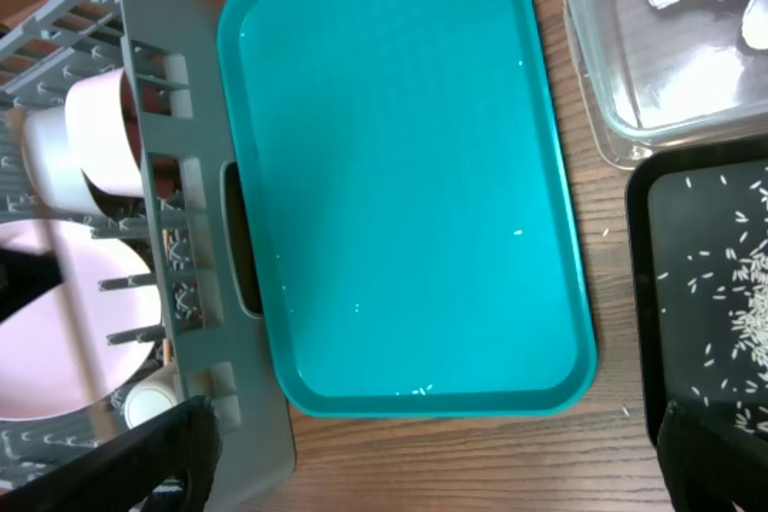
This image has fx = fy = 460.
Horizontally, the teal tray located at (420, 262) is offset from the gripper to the left.
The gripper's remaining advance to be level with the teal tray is twenty-seven centimetres.
